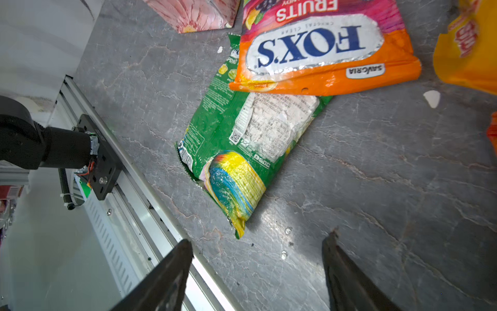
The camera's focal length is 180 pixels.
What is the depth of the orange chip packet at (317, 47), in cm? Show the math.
True size ≈ 12.6 cm
Edge pixels: (240, 47), (411, 47)
Size in the image = 411 - 240 = 171 px
Depth = focal length × true size / size in the image = 180 × 12.6 / 171 = 13.3 cm
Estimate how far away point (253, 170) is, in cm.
15.3
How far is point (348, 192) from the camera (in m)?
0.14
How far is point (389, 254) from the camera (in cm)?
12.5
